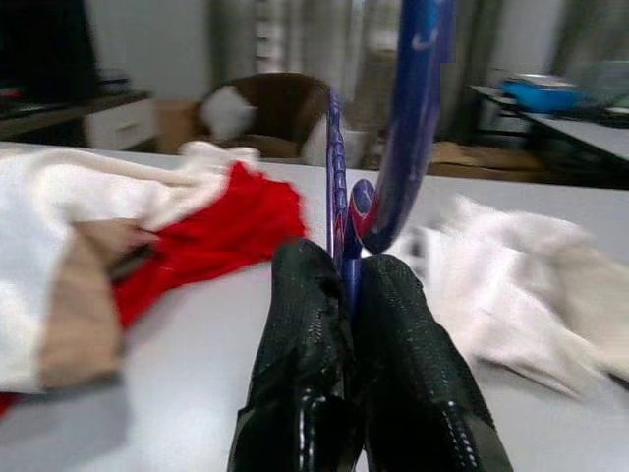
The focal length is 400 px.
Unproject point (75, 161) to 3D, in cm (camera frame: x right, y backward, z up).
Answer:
(-20.6, -34.5, 6.2)

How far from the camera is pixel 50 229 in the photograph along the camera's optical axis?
0.276 meters

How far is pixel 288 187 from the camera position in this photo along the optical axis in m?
0.492

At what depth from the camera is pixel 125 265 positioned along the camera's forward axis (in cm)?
32.0

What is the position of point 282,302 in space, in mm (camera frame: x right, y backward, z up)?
(-6, -72, -12)

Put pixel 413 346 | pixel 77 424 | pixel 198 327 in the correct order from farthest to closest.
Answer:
pixel 198 327, pixel 77 424, pixel 413 346

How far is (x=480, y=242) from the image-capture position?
1.112 feet

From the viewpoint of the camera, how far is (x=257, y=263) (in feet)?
1.321

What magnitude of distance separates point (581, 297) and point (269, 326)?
322 mm

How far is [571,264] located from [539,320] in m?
0.061

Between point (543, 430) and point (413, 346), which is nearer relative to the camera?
point (413, 346)

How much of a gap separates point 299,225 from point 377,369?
0.385 meters

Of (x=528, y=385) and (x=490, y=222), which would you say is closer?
(x=528, y=385)

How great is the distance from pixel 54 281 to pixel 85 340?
0.046 m

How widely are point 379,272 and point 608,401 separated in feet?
0.903

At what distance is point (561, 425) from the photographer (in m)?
0.245

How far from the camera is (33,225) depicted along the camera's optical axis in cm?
27.2

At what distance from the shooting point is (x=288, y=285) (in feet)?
0.245

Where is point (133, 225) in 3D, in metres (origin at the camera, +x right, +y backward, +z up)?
(-0.149, -0.331, 0.006)

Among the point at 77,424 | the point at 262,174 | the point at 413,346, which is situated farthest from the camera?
the point at 262,174

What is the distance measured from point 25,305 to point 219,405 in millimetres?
131

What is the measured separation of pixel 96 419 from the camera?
0.769 feet

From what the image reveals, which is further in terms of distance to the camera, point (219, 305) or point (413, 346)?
point (219, 305)
